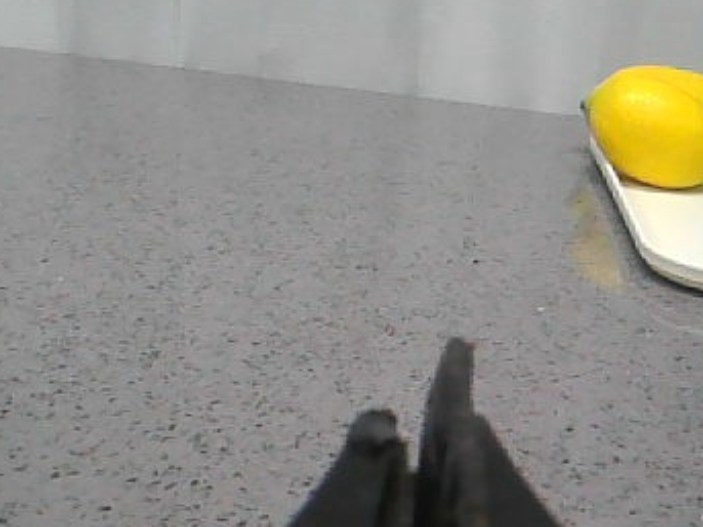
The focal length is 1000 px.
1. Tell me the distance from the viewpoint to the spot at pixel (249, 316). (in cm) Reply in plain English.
38.3 centimeters, roughly.
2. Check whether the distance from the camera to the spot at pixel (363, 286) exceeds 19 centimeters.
yep
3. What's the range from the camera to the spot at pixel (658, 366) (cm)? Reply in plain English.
Maybe 36.7 centimeters.
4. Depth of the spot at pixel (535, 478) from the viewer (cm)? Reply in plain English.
The camera is 29.2 centimeters from the spot at pixel (535, 478).
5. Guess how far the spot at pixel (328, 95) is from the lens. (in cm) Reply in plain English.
I'd say 76.2 centimeters.
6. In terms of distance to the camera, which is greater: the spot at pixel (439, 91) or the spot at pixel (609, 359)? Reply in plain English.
The spot at pixel (439, 91) is more distant.
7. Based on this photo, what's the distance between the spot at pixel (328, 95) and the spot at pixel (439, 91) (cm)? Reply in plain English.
Estimated: 8.9 centimeters.
